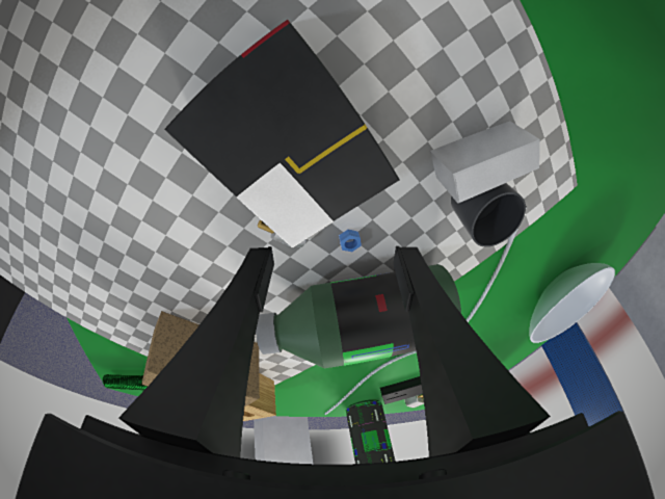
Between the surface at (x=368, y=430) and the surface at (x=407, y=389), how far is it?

4 inches

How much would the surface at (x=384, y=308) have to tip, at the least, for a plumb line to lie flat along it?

24°

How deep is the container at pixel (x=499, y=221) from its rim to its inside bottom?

1 inch

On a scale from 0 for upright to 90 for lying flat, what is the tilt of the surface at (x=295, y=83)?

90°

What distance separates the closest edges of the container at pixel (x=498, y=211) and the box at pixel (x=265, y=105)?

2 inches

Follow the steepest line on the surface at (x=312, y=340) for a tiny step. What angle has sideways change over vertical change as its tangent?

40°

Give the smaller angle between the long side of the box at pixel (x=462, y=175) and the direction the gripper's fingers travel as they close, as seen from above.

23°

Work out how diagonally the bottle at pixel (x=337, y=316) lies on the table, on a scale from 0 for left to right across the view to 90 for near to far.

4°

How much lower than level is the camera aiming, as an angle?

47°

